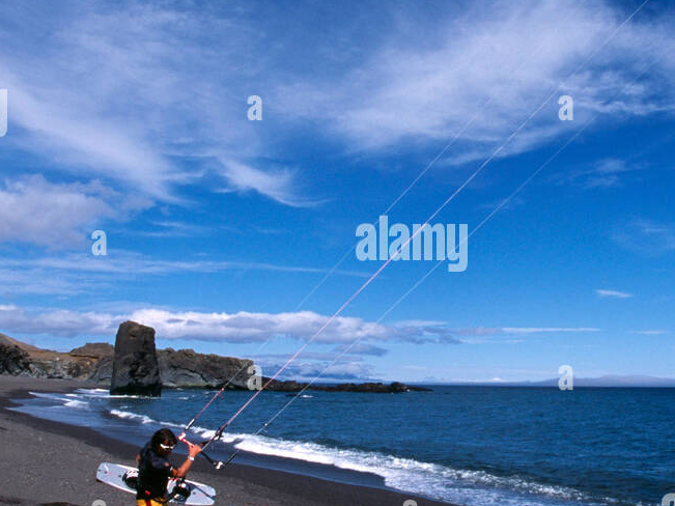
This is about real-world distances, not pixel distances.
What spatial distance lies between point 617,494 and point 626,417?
147 ft

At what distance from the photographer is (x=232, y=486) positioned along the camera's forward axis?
1765 centimetres

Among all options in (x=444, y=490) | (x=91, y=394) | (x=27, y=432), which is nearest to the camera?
(x=444, y=490)

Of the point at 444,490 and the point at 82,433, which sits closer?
the point at 444,490

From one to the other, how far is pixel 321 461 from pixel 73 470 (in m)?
10.7

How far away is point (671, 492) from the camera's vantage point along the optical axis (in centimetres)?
1827

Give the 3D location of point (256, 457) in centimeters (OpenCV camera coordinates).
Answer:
(-324, 869, 2587)

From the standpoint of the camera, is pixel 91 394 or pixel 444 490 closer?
pixel 444 490

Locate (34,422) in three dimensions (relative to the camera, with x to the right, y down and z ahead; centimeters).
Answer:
(-1474, 857, 3207)

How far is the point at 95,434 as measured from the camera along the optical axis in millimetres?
29459

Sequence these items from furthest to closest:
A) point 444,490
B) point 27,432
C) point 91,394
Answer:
point 91,394 > point 27,432 > point 444,490

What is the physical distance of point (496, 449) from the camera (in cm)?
3009

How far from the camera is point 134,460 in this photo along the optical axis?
840 inches

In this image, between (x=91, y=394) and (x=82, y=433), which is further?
(x=91, y=394)

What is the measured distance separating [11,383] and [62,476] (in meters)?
75.3

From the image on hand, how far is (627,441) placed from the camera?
34.2m

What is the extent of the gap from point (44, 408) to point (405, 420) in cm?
2791

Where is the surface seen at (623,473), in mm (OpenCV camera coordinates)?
(11076, 8534, 21975)

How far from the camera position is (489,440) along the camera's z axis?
34.9m

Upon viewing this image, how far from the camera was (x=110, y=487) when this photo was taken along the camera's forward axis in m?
15.2

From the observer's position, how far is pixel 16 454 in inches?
747

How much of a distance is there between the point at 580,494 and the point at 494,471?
16.9 ft

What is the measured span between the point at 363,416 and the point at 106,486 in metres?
45.6
